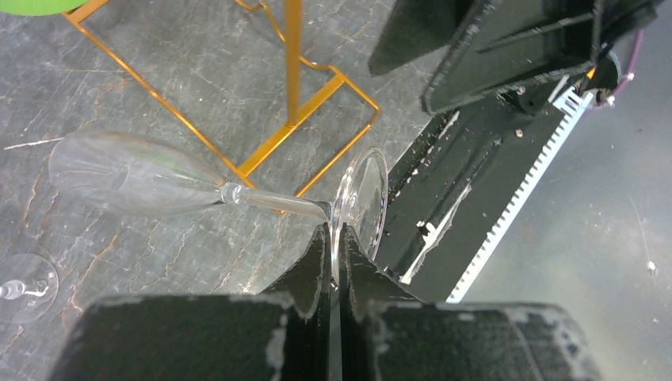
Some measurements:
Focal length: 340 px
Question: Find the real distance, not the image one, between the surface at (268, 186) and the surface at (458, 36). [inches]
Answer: About 10.5 in.

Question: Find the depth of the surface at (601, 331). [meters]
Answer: About 0.389 m.

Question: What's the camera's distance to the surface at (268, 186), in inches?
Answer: About 15.0 in.

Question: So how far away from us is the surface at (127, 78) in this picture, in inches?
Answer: About 15.2 in.

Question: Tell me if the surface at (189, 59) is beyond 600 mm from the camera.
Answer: No.

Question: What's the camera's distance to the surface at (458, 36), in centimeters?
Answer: About 16.3 cm.

